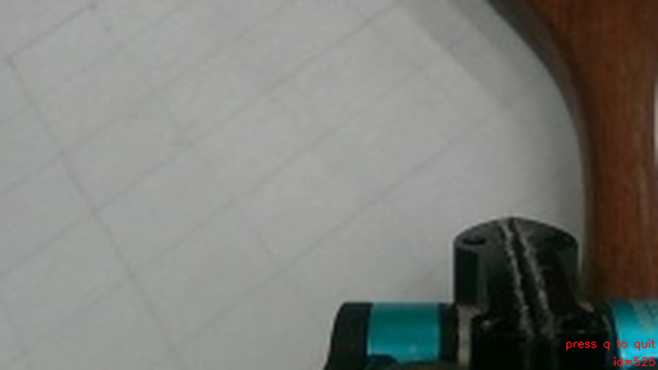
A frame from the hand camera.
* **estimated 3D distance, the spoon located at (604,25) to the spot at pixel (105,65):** 11.5 centimeters
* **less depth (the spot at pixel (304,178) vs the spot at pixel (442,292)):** The spot at pixel (442,292)
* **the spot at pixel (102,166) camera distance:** 15.3 centimeters
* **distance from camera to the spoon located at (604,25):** 11.3 centimeters
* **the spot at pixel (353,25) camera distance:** 15.4 centimeters
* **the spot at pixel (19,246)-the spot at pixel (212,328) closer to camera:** The spot at pixel (212,328)
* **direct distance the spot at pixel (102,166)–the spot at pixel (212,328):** 5.0 centimeters
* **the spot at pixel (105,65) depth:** 17.0 centimeters
